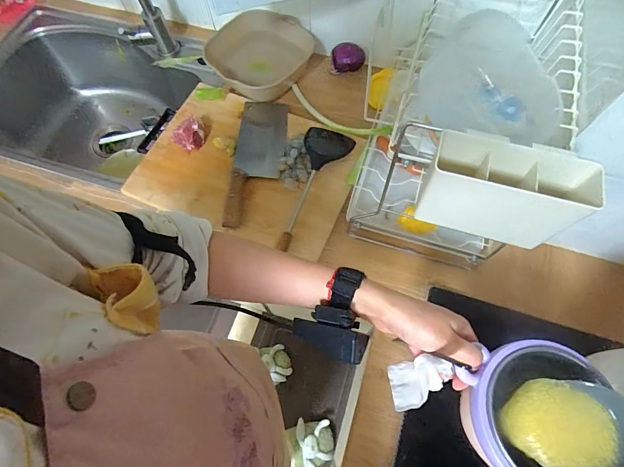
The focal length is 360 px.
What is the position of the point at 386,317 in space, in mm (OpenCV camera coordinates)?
(71, 81, 341)

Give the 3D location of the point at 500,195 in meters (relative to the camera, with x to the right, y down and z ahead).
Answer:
(0.179, -0.036, 0.339)

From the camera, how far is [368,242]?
646 mm

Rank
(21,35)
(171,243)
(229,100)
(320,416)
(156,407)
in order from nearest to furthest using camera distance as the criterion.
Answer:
(156,407) < (171,243) < (229,100) < (21,35) < (320,416)

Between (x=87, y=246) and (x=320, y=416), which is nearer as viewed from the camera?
(x=87, y=246)

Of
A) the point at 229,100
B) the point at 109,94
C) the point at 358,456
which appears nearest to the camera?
the point at 358,456

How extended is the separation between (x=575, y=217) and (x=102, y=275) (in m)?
0.405

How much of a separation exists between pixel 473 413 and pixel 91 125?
1174 millimetres

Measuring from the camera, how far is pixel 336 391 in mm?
1199

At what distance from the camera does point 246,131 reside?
2.398ft

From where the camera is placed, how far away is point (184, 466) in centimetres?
25.2

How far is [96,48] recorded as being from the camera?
93.0cm

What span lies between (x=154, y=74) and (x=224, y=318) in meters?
0.799

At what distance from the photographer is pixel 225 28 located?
2.573 feet

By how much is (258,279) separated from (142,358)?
5.22 inches

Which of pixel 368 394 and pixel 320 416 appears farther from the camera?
pixel 320 416

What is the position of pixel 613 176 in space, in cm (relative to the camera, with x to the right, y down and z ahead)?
(38.6, -7.4, 45.5)

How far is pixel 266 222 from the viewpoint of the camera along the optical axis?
0.648m

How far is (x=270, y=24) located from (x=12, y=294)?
2.551ft

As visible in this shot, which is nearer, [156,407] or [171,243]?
[156,407]

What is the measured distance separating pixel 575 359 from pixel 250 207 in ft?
1.687

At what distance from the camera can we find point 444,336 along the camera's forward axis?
0.329m

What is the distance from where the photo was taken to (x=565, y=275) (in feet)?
1.972
